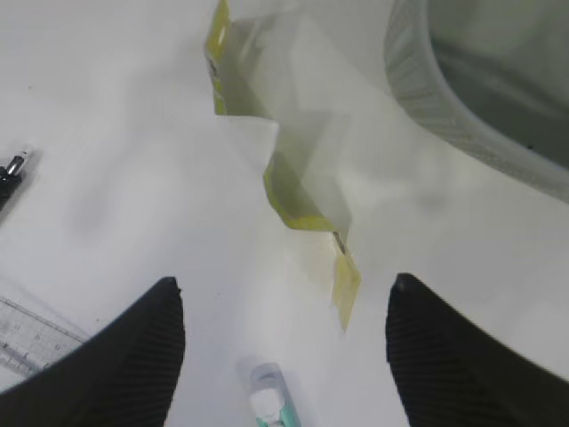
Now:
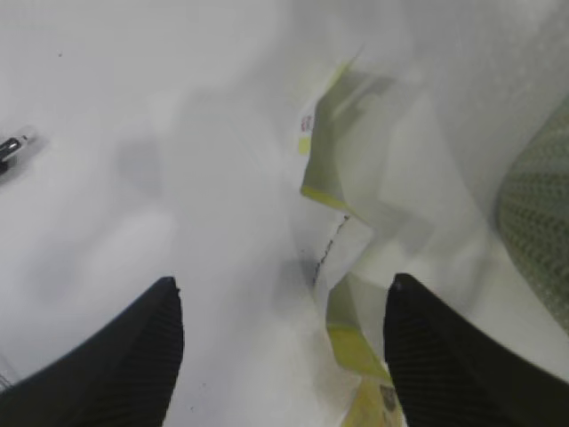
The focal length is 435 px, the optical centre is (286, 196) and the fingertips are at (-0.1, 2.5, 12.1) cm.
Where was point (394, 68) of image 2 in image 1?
[272, 7]
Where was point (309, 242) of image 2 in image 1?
[256, 158]
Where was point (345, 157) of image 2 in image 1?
[260, 86]
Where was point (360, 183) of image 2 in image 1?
[282, 103]
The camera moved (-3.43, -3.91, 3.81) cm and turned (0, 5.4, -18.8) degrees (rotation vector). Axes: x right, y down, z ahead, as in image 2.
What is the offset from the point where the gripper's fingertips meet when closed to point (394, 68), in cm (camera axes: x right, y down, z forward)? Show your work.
Same point in image 1: (272, 7)
Lens distortion: small
Without the rotation = (272, 7) rotated by (0, -5.4, 18.8) degrees = (293, 6)
Disparity in x = 293 − 394 = -101 px
Pixels from centre = 293 − 286 = 7 px
Depth = (focal length × move right − pixels from centre × move ahead) ÷ disparity = (435 × (-3.43) − 7 × 3.81) ÷ (-101) = (-1492.05 − 26.67) ÷ (-101) = -1518.72 ÷ (-101) = 15.0 cm
Right of the camera = (x − centre x) × depth ÷ focal length = (394 − 286) × 15.0 ÷ 435 = 3.7 cm
Down from the camera = (y − centre y) × depth ÷ focal length = (68 − 196) × 15.0 ÷ 435 = -4.4 cm
Offset = (right, down, depth) − fingertips = (3.7, -4.4, 15.0) − (-0.1, 2.5, 12.1) = (3.8, -6.9, 2.9) cm
Would the fingertips close on that exact spot? no
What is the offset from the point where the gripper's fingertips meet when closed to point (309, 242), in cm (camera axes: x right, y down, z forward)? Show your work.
Same point in image 1: (256, 158)
Lens distortion: small
Without the rotation = (256, 158) rotated by (0, -5.4, 18.8) degrees = (229, 143)
Disparity in y = 143 − 242 = -99 px
Pixels from centre = 143 − 196 = -53 px
Depth = (focal length × move down − pixels from centre × move ahead) ÷ disparity = (435 × (-3.91) − (-53) × 3.81) ÷ (-99) = (-1700.85 − (-201.93)) ÷ (-99) = -1498.92 ÷ (-99) = 15.1 cm
Right of the camera = (x − centre x) × depth ÷ focal length = (309 − 286) × 15.1 ÷ 435 = 0.8 cm
Down from the camera = (y − centre y) × depth ÷ focal length = (242 − 196) × 15.1 ÷ 435 = 1.6 cm
Offset = (right, down, depth) − fingertips = (0.8, 1.6, 15.1) − (-0.1, 2.5, 12.1) = (0.9, -0.9, 3.0) cm
Would the fingertips close on that exact spot? no
